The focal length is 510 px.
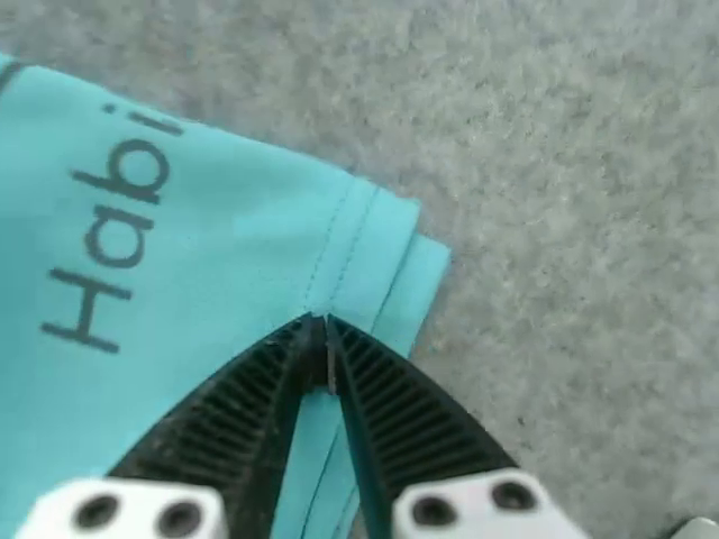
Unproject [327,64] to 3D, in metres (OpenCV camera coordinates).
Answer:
(-0.012, -0.058, 0.144)

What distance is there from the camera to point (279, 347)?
120 mm

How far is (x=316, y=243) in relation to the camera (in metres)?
0.143

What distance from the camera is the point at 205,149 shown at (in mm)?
140

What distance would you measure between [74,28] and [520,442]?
17.4 cm

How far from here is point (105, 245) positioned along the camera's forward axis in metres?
0.139

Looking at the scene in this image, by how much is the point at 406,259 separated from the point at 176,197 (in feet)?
0.217

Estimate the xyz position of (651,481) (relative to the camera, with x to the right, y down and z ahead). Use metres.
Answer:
(0.089, 0.067, 0.160)

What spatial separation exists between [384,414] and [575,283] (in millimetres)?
85

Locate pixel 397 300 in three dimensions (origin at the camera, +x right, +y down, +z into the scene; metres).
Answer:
(0.008, 0.009, 0.145)

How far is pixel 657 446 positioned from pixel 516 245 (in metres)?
0.078

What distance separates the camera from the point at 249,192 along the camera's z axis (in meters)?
0.141

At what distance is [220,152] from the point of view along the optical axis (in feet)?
0.460

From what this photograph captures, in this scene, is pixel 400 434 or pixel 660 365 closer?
pixel 400 434

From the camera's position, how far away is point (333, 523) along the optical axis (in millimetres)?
148

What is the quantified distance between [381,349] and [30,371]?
3.85 inches

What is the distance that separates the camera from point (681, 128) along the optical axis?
153 millimetres

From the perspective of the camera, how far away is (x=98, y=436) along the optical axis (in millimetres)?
141

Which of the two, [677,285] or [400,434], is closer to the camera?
[400,434]

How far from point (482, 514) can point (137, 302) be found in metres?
0.108
